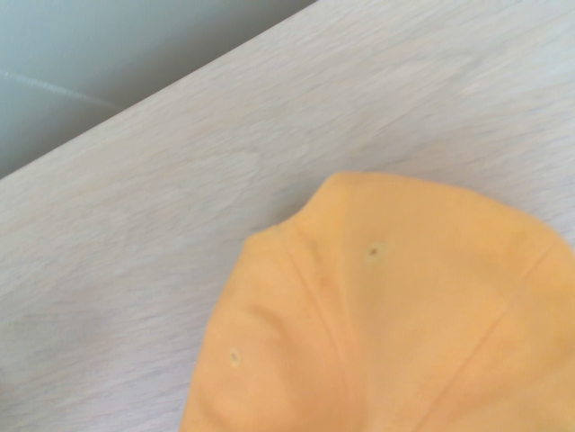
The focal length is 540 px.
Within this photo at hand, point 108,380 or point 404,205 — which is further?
point 108,380

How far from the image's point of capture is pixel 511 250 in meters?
0.209

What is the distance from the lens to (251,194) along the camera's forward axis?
0.865ft

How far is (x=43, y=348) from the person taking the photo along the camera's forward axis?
11.59 inches

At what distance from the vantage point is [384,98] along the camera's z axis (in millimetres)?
245

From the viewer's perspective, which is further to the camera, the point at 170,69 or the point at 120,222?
the point at 170,69

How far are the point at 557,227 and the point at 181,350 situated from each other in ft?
0.607

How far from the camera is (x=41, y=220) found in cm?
28.9

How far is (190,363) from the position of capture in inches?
10.88

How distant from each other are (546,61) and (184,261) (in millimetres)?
188

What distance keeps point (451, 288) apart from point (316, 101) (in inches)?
4.12

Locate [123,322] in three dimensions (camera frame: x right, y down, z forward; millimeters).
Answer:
(-85, 57, 282)

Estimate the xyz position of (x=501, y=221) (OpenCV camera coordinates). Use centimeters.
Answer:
(8.2, 0.4, 21.2)

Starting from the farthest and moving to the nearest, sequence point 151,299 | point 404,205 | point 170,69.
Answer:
point 170,69 > point 151,299 > point 404,205

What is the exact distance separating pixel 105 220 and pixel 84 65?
16.4cm

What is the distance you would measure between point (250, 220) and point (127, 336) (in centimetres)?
8.9

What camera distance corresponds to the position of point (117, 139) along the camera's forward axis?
0.274 meters

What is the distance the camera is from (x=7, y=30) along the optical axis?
0.331 meters

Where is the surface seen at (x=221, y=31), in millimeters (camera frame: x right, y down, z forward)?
(-50, -133, 404)

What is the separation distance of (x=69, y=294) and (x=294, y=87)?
159 millimetres

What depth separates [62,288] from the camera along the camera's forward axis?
0.289 metres

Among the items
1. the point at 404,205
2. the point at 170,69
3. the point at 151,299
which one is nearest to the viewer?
the point at 404,205
